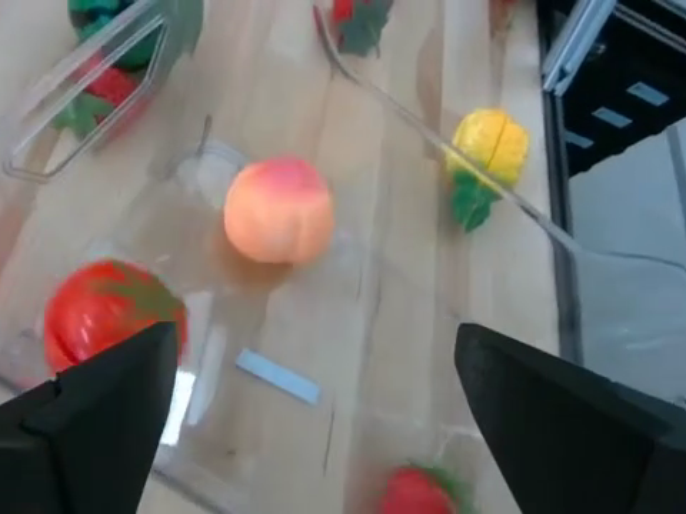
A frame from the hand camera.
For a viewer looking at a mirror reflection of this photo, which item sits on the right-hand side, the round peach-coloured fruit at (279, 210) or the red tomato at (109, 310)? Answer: the red tomato
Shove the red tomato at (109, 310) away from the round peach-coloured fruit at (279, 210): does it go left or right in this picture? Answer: left
